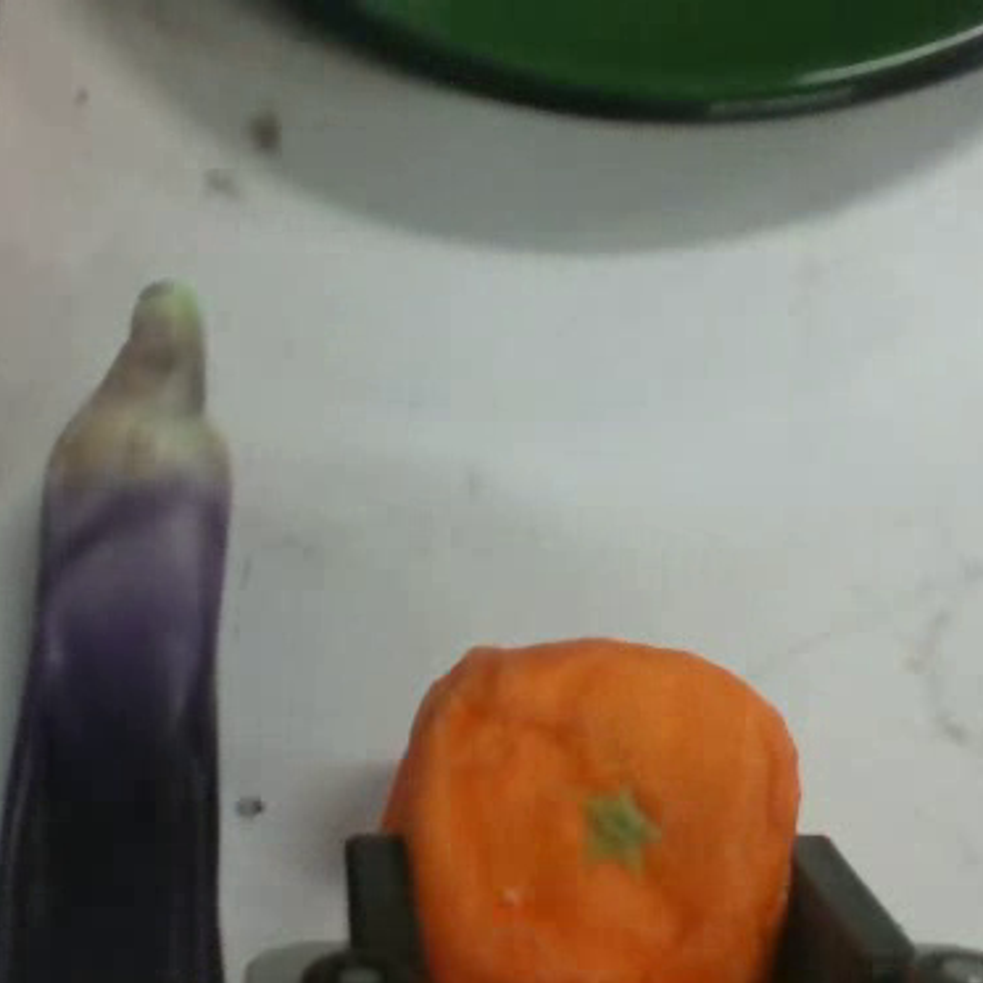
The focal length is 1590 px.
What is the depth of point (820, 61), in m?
0.25
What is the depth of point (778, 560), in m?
0.27
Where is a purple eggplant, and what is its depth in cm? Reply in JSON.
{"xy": [114, 762], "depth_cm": 24.1}
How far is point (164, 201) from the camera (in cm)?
28.0
